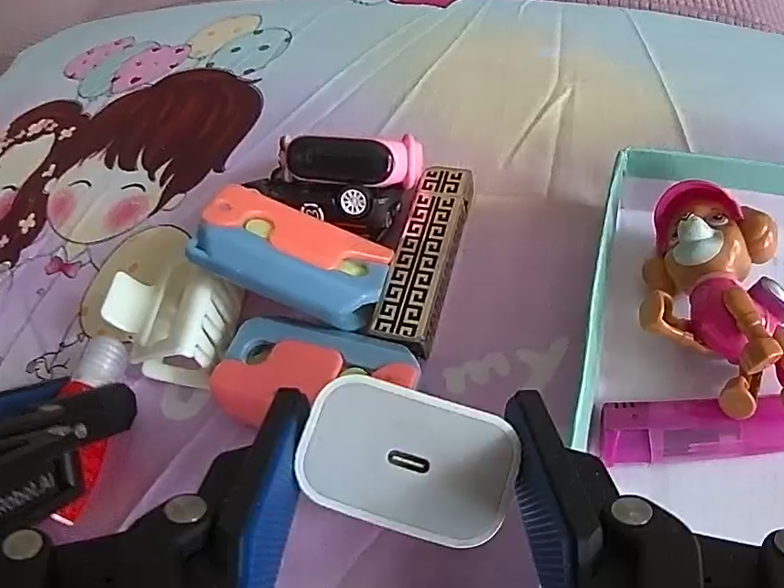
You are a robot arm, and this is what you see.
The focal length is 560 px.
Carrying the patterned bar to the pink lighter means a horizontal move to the right in the frame.
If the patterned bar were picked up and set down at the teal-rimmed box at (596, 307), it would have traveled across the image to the right.
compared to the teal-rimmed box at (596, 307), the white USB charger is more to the left in this shot.
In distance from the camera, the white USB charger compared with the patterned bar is closer.
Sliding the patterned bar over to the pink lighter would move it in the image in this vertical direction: down.
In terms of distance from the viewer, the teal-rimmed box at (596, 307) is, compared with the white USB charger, farther.
